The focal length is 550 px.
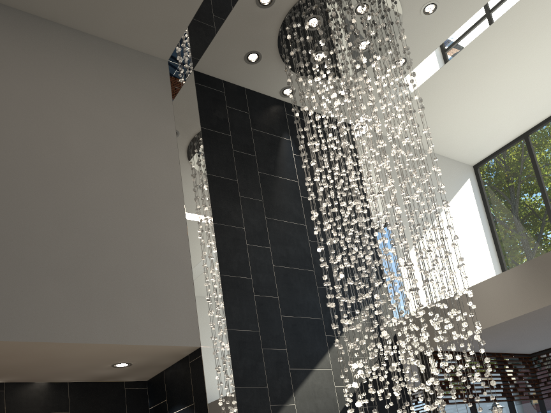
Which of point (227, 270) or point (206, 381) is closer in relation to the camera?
point (206, 381)

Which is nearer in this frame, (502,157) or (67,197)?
(67,197)

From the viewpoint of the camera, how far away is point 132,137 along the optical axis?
5527mm

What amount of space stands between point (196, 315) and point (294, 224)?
1774mm

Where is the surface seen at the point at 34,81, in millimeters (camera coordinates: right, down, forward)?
(-2115, -1056, 5199)

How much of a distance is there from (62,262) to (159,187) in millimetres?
1290

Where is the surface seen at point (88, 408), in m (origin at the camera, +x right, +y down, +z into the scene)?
(-1.88, 1.98, 5.18)

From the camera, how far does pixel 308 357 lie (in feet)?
17.8

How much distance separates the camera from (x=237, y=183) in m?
6.03

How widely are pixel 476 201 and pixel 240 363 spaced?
17.5ft

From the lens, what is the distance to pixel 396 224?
4.60 meters

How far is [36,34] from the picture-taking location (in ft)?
17.9

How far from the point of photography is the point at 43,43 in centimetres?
546

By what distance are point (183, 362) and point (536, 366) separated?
5.28 metres

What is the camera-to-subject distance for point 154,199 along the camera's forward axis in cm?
531

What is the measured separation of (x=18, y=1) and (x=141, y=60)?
118 cm

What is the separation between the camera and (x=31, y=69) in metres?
5.25

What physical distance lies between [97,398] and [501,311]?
4268mm

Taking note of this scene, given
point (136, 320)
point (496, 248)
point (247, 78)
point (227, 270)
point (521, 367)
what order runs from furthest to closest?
point (496, 248) > point (521, 367) > point (247, 78) > point (227, 270) > point (136, 320)

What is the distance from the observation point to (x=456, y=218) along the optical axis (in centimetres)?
822

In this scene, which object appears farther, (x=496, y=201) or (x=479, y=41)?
(x=496, y=201)

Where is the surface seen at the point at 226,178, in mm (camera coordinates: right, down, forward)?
(-518, -277, 5971)

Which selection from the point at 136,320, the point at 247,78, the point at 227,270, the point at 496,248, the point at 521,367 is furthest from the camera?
the point at 496,248
